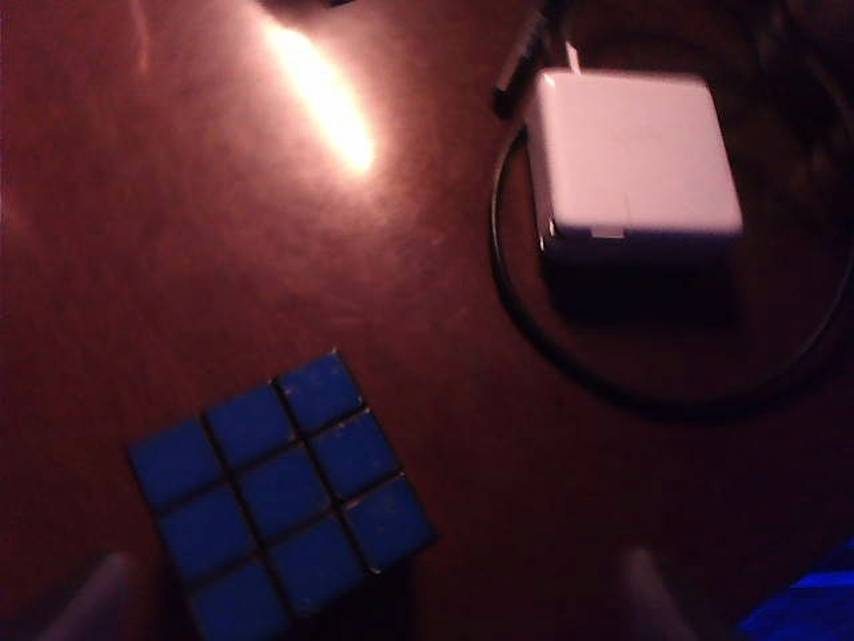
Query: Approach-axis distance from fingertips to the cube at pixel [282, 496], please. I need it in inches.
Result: 1.6 in.
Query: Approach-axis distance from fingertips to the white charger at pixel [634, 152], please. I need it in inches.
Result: 7.3 in.
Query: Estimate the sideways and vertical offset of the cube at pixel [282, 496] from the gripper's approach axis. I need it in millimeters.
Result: Left: 29 mm, down: 32 mm.
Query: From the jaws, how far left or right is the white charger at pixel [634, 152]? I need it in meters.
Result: Right: 0.086 m.
